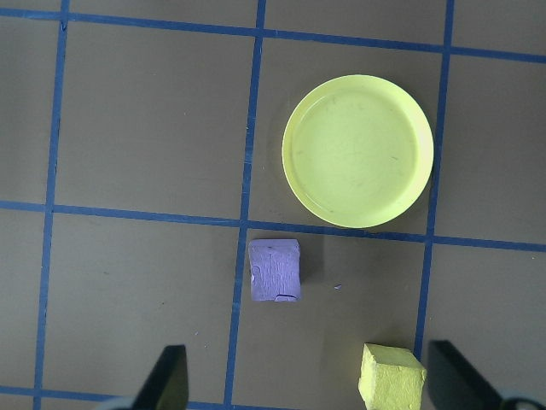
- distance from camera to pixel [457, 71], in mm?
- Maybe 501 millimeters.
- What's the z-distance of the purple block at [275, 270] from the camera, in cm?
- It's about 46.9 centimeters away.
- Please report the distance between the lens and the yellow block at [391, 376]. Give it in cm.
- Estimated at 45.0 centimeters.
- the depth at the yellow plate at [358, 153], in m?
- Somewhere near 0.499 meters.
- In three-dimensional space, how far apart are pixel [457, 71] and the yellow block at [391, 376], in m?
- I get 0.382 meters.
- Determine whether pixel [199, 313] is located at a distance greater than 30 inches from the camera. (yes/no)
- No
